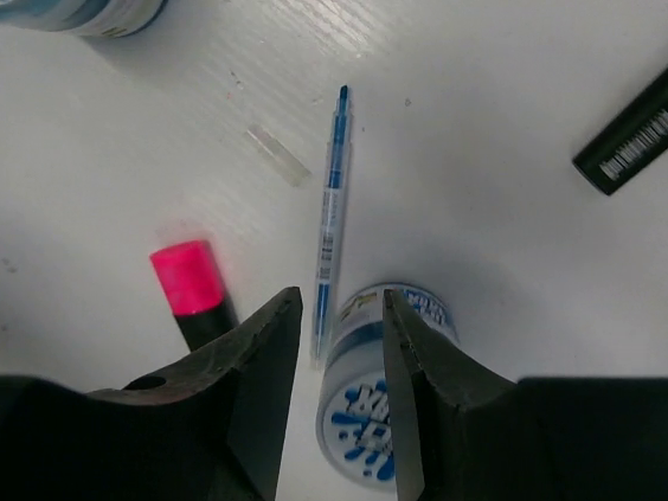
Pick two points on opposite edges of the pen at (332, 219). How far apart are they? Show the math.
Real size ≈ 14.3 cm
Opposite edges: (320, 362), (344, 85)
Size in the image = sqrt((344 - 320)^2 + (362 - 85)^2) = 278 px
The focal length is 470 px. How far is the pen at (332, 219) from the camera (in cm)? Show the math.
Distance from the camera = focal length * real size / size in the image = 470 * 14.3 / 278 = 24.2 cm
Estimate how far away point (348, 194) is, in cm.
22.0
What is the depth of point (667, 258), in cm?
22.3
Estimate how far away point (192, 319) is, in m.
0.229
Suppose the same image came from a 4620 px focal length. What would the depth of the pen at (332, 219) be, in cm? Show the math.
Distance from the camera = focal length * real size / size in the image = 4620 * 14.3 / 278 = 237.6 cm
